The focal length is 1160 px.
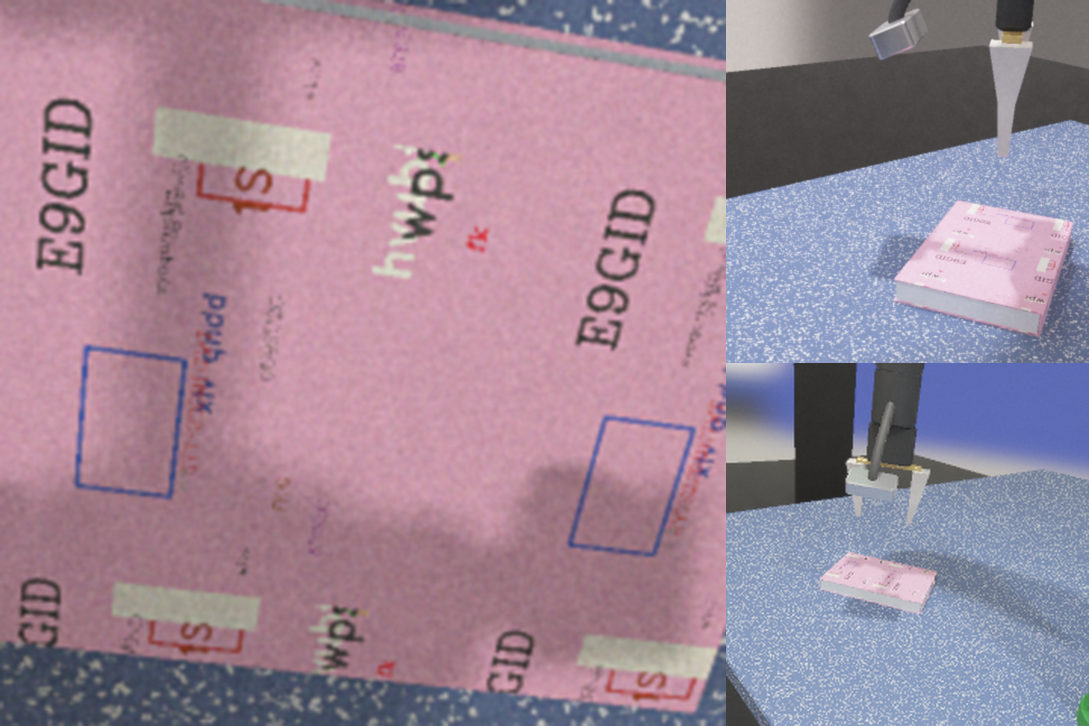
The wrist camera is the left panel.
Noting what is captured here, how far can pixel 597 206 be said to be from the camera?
0.19 m

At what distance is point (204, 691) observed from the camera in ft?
0.86

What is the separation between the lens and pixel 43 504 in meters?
0.21

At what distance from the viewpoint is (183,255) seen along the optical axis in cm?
19.3

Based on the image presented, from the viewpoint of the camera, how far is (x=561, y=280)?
19.6 cm

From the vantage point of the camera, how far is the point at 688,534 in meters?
0.22

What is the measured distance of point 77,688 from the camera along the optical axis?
26.2 cm
